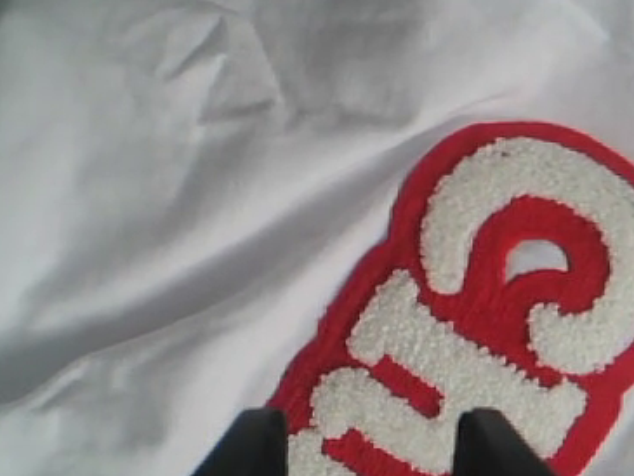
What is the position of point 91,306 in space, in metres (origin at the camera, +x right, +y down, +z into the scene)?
(-0.065, 0.020, 0.253)

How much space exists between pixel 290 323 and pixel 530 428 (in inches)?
3.07

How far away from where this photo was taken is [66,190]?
0.259 metres

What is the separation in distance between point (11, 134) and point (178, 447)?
10.5 centimetres

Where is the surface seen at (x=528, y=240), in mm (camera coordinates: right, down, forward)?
(65, 1, 258)

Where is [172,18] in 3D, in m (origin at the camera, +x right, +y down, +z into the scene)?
(-0.045, -0.069, 0.273)

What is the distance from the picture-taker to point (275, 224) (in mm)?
256

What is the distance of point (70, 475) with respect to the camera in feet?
0.809

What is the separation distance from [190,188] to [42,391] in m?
0.071

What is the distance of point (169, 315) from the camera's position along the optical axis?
0.827ft

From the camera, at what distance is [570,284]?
0.253 metres

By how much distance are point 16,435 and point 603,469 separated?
0.169m

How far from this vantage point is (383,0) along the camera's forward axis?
275 millimetres

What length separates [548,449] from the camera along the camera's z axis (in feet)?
0.828

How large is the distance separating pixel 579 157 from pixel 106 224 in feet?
0.470

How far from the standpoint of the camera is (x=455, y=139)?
10.34 inches

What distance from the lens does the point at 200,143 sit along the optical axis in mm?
260

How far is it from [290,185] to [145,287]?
0.052m
